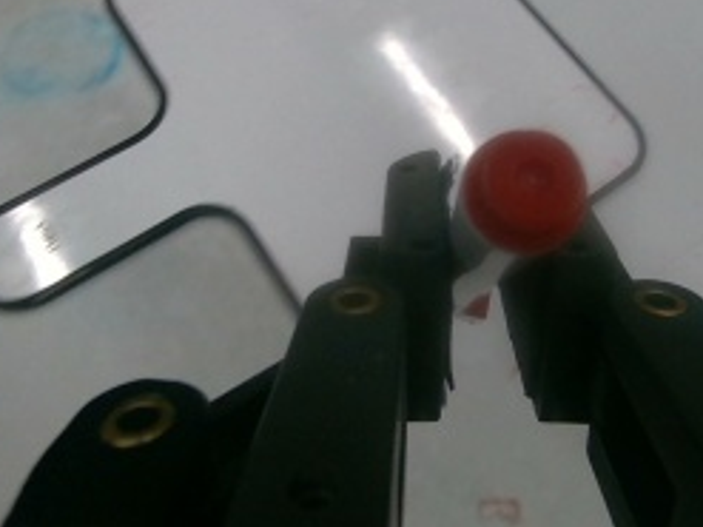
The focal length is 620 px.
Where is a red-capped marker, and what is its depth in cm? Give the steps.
Position in the image: (522, 195)
Opposite edges: (503, 136), (529, 256)
Size in pixels = √((529 − 503)² + (256 − 136)²) = 123 px
Actual size ≈ 1.4 cm
Depth = focal length × actual size / size in pixels = 620 × 1.4 / 123 = 7.1 cm
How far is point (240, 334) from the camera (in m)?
0.220
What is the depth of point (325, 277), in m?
0.227
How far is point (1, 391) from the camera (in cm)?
20.5
